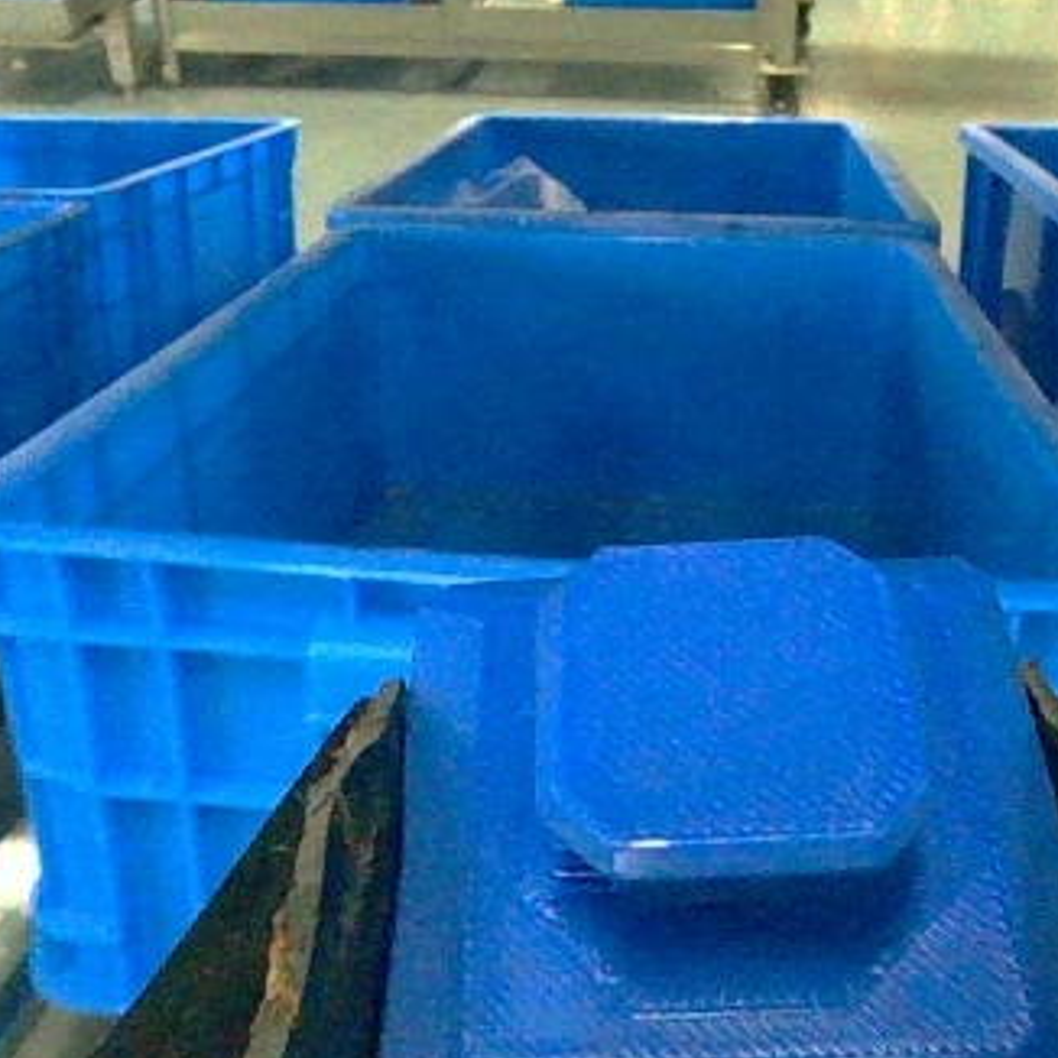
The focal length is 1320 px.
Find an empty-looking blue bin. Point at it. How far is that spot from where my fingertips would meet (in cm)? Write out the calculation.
Where the fingertips would meet: pixel (707, 753), depth ≈ 10.0 cm
Empty-looking blue bin: pixel (631, 170), depth ≈ 114.8 cm
Ahead = object depth - fingertip depth = 114.8 - 10.0 = 104.8 cm
Right of the fingertips ≈ 2.4 cm
Down from the fingertips ≈ -27.4 cm
Straight-line distance = √(ahead² + right² + down²) = √(104.8² + 2.4² + (-27.4)²) = 108.3 cm
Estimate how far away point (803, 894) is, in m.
0.069
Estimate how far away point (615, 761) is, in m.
0.070
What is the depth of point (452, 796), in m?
0.079
